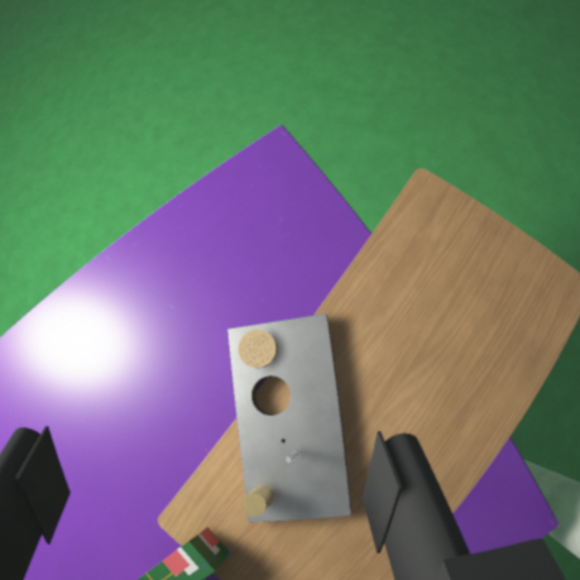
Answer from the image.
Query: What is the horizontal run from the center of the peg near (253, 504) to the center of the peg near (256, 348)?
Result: approximately 0.160 m
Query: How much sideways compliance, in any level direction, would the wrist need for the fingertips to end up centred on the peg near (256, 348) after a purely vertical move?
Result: approximately 0.105 m
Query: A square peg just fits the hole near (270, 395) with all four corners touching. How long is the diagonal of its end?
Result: approximately 0.043 m
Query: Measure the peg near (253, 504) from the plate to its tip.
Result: approximately 0.040 m
